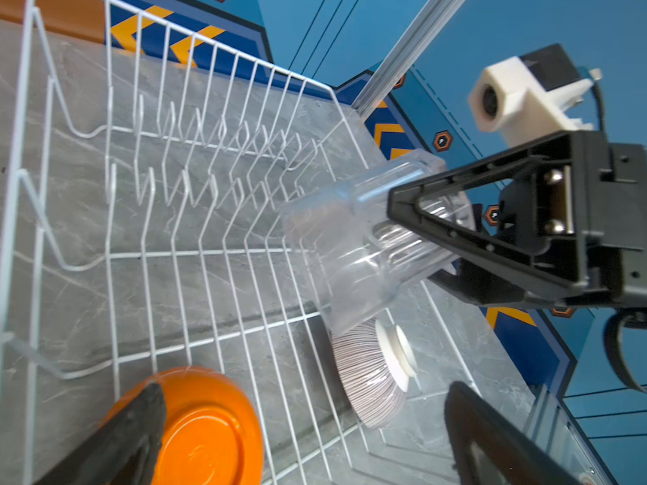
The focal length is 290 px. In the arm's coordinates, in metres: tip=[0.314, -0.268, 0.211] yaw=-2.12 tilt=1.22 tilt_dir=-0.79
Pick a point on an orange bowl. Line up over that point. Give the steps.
Orange bowl: at (210, 460)
Going straight down, the gripper lands at: (197, 440)
Offset right in the picture: about 0.011 m
Offset up in the picture: about -0.008 m
Picture right, in the arm's axes = (cos(yaw), sin(yaw)) = (cos(-2.12), sin(-2.12)) = (-0.522, -0.853)
Picture up, in the arm's axes = (-sin(yaw), cos(yaw)) = (0.853, -0.522)
Move = offset right * picture right + offset up * picture up = 0.011 * (-0.522, -0.853) + (-0.008) * (0.853, -0.522) = (-0.013, -0.005) m
Goal = tip + move = (0.314, -0.268) + (-0.013, -0.005) = (0.301, -0.273) m
Distance to move = sqrt((-0.013)^2 + (-0.005)^2) = 0.014 m
Lined up before moving (within 0.02 m)? 0.014 < 0.02, so yes
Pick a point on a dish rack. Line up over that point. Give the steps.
Dish rack: at (245, 315)
Going straight down, the gripper lands at: (197, 440)
Offset right in the picture: about 0.048 m
Offset up in the picture: about 0.114 m
Picture right, in the arm's axes = (cos(yaw), sin(yaw)) = (cos(-2.12), sin(-2.12)) = (-0.522, -0.853)
Picture up, in the arm's axes = (-sin(yaw), cos(yaw)) = (0.853, -0.522)
Move = offset right * picture right + offset up * picture up = 0.048 * (-0.522, -0.853) + 0.114 * (0.853, -0.522) = (0.072, -0.100) m
Goal = tip + move = (0.314, -0.268) + (0.072, -0.100) = (0.386, -0.368) m
Distance to move = sqrt(0.072^2 + (-0.100)^2) = 0.123 m
Lined up before moving (within 0.02 m)? 0.123 >= 0.02, so no
